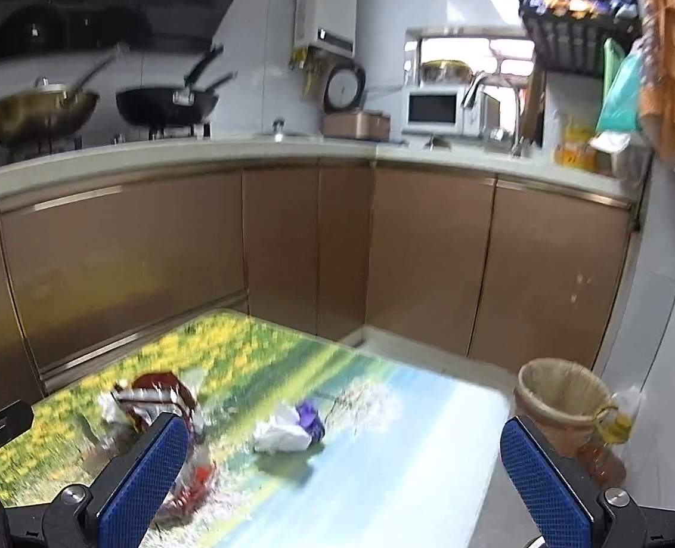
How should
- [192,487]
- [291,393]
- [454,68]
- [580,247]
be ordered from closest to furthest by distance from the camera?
1. [192,487]
2. [291,393]
3. [580,247]
4. [454,68]

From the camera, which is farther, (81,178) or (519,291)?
(519,291)

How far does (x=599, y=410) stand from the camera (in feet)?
1.989

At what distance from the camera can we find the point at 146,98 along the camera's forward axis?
799 millimetres

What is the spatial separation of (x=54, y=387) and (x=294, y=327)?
73.6 centimetres

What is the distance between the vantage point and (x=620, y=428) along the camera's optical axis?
52.4cm

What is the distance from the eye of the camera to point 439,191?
3.847 ft

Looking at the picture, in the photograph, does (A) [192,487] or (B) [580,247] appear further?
(B) [580,247]

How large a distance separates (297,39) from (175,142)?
118.8 centimetres

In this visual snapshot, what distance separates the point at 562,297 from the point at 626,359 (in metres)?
0.297

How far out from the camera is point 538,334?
3.496 feet

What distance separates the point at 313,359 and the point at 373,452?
0.702ft

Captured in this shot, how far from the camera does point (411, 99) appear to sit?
5.462 ft

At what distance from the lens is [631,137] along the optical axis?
1.956 feet

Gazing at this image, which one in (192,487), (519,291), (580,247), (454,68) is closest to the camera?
(192,487)

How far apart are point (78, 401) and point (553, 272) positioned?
1213 mm

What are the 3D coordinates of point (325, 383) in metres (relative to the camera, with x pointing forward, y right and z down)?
(0.509, -0.017, 0.155)

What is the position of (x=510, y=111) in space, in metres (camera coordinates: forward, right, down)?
(1.445, 0.779, -0.764)

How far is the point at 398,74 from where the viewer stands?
167.8 centimetres

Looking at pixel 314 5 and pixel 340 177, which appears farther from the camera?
pixel 314 5

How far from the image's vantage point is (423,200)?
1.215 m

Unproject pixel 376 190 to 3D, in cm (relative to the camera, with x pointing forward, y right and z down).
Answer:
(131.1, 14.0, -30.4)

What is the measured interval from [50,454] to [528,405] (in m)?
0.925
